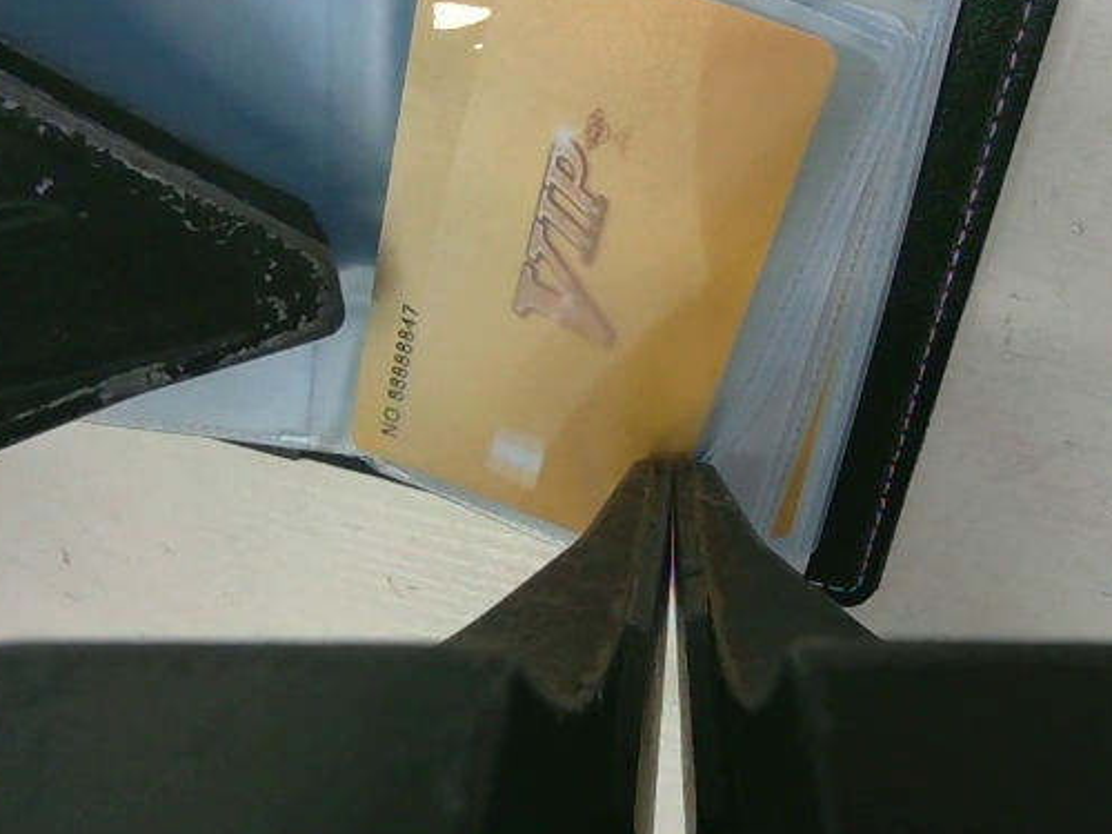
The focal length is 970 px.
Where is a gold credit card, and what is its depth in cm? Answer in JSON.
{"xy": [610, 205], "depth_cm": 13.1}
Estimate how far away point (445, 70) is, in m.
0.129
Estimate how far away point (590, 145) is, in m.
0.128
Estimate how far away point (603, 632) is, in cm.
8.0
